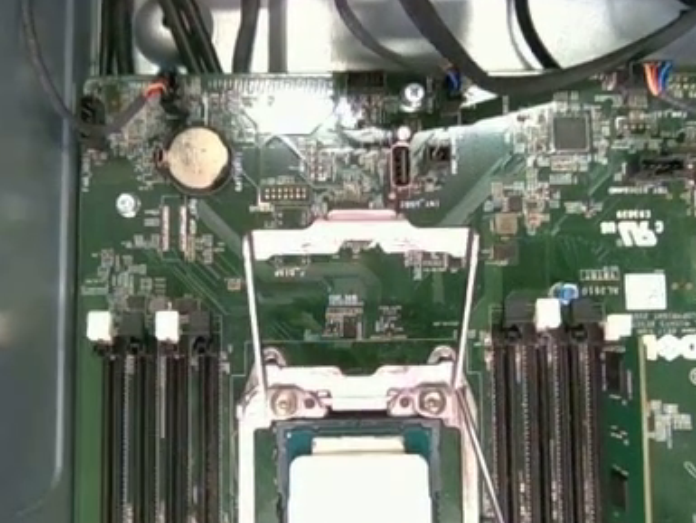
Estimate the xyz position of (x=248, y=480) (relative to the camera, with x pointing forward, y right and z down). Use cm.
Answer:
(22.4, -3.1, 6.9)

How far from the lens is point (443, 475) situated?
225mm

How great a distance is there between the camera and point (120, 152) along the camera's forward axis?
0.236 meters

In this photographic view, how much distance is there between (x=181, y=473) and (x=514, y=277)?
0.122m

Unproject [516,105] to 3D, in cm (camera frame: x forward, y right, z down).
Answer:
(24.1, 5.6, -5.2)

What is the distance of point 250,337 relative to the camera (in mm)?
230

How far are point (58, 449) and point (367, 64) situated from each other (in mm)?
164

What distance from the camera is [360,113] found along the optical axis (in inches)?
9.42

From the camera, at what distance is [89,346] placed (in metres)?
0.228

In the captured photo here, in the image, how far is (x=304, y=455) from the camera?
22.0 cm

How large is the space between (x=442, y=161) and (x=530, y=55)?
0.059m

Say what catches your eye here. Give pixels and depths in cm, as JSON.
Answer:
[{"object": "cpu cover", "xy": [362, 232], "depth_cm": 23.3}]

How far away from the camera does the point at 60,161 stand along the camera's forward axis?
227 millimetres

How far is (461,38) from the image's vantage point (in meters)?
0.257

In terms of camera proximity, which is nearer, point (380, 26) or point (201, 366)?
point (201, 366)

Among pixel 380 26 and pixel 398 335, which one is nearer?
pixel 398 335
